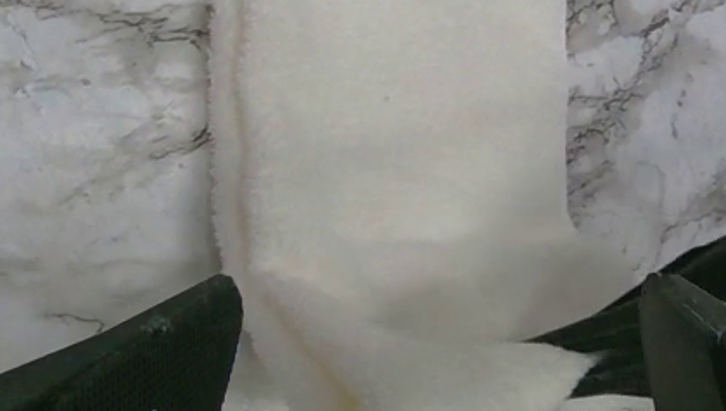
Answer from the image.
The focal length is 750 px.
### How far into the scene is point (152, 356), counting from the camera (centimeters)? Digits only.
11.3

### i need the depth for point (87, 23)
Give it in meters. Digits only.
0.231

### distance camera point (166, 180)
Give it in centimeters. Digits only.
24.0

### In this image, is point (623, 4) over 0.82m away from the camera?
Nope.

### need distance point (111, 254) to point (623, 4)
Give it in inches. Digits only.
10.9

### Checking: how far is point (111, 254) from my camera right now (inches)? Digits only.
9.1

